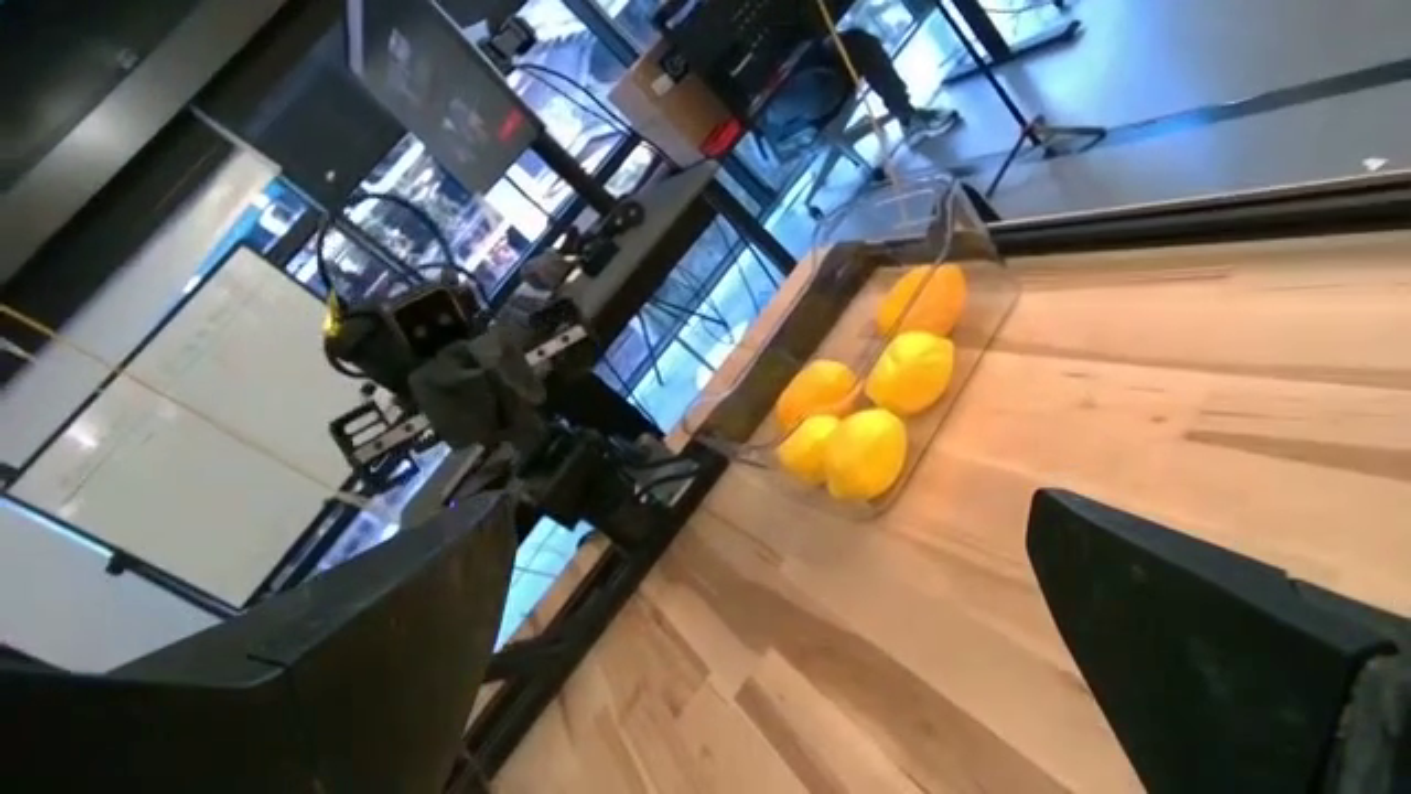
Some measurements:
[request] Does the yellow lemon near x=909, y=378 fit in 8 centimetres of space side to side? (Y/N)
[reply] Y
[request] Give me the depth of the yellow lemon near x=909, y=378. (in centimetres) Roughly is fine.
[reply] 52 centimetres
